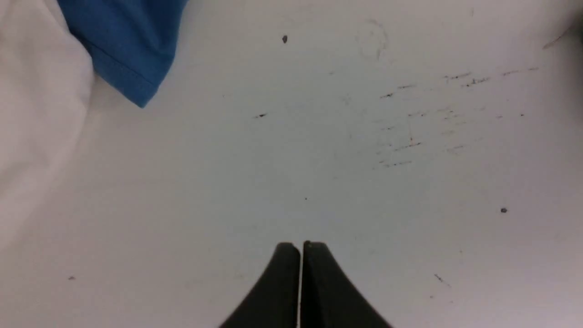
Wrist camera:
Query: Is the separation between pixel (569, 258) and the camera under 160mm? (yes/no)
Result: No
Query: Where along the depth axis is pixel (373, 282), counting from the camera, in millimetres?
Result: About 275mm
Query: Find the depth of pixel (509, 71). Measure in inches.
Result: About 10.9in
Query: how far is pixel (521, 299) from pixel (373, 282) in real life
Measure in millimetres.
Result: About 110mm
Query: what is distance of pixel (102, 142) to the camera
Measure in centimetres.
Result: About 24.6cm
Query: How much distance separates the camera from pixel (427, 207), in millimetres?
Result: About 275mm
